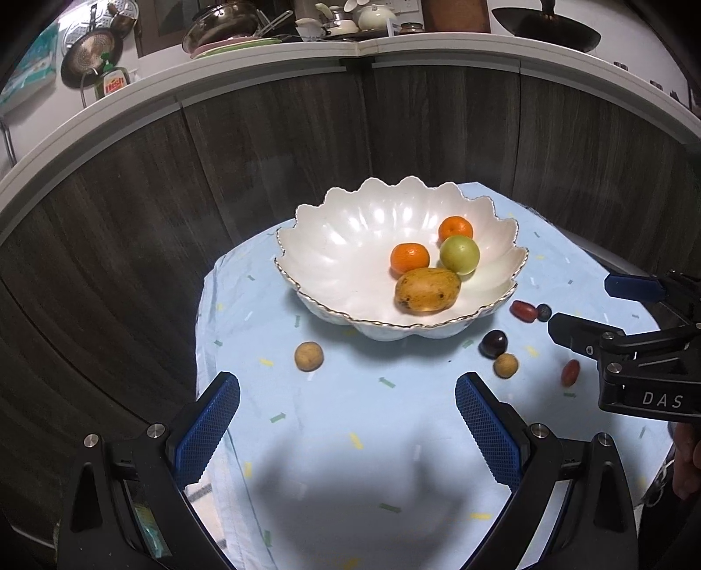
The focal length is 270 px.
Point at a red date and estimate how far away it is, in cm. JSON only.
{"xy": [522, 309], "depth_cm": 24.9}
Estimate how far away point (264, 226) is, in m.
0.515
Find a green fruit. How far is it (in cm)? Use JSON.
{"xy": [458, 250], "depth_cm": 27.5}
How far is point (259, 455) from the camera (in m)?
0.191
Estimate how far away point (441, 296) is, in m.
0.252
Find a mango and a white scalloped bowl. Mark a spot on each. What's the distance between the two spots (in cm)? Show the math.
Mango: pixel (424, 290), depth ≈ 25.3 cm
White scalloped bowl: pixel (334, 260), depth ≈ 35.0 cm
Difference in the image plane ≈ 10.1 cm
Depth difference = 35.0 − 25.3 = 9.7 cm
Straight-line distance = √(difference in the image plane² + depth difference²) = √(10.1² + 9.7²) = 14.0 cm
